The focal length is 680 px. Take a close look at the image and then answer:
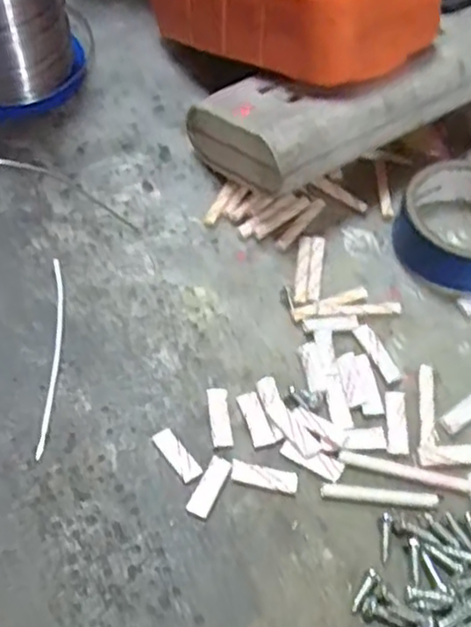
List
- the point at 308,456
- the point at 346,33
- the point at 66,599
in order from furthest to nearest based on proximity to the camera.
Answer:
the point at 346,33
the point at 308,456
the point at 66,599

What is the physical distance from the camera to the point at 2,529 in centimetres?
20.2

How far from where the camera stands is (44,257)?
10.38 inches

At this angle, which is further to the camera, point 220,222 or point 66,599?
point 220,222

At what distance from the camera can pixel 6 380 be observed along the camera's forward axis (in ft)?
0.759

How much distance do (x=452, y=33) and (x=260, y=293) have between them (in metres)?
0.133

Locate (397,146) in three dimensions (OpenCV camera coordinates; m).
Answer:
(0.071, -0.072, 0.308)

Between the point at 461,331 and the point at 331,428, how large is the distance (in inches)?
2.61

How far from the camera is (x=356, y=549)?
0.671 feet

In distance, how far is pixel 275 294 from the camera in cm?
25.9

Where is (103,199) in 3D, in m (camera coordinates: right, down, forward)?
(-0.054, -0.046, 0.280)

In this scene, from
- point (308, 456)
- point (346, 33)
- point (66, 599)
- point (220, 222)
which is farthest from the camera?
point (220, 222)

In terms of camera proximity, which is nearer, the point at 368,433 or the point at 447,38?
the point at 368,433

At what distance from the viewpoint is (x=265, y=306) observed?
10.09 inches

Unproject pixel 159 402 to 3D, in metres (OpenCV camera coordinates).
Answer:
(-0.026, 0.030, 0.230)

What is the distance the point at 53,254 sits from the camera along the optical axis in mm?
264

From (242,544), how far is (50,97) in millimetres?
215

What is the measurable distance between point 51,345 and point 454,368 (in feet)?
0.473

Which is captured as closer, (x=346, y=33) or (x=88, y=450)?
(x=88, y=450)

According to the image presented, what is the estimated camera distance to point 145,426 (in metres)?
0.224

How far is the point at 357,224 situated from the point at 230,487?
0.125 metres

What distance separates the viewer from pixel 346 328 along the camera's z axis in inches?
9.80

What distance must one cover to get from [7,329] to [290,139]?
121 mm
